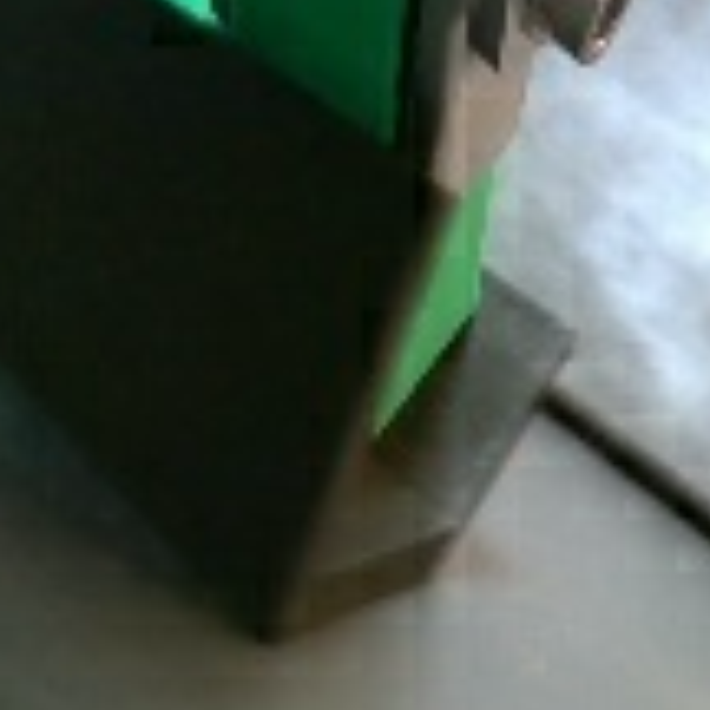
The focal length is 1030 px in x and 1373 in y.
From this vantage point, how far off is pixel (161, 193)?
Roughly 0.140 meters
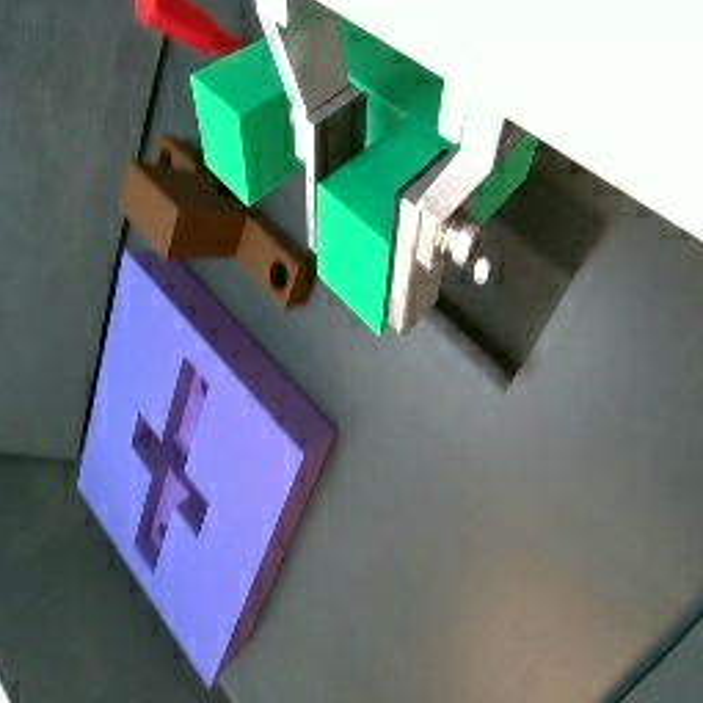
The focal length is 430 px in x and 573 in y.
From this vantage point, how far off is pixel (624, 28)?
Roughly 0.059 meters
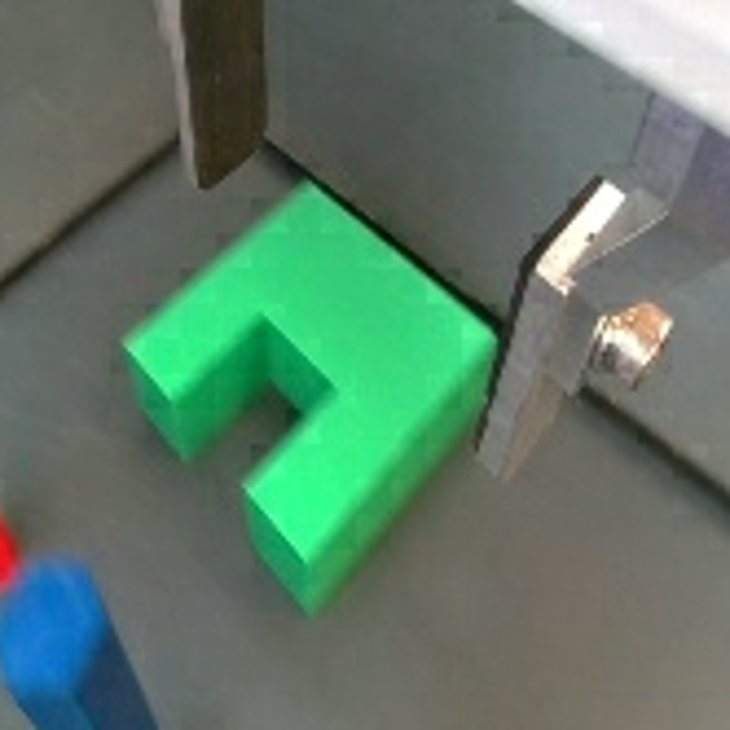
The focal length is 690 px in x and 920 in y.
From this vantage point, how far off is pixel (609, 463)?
Roughly 0.272 meters
